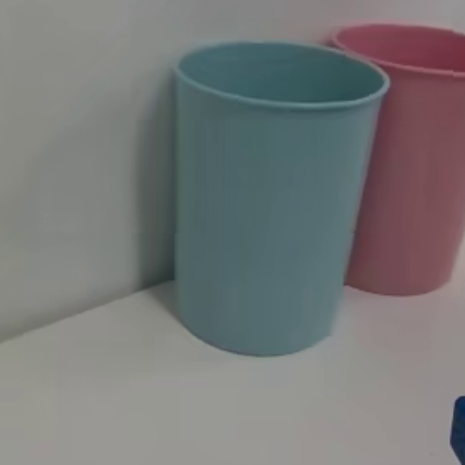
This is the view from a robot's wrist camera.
Drag the pink bin at pixel [442, 108] horizontally toward the nearest side edge of the frame. Which of its sides is at the front, left or right?
1: left
2: right

2

Suppose the image is mirrored across its vertical midline. Is the pink bin at pixel [442, 108] then left or right of centre?
1: right
2: left

2

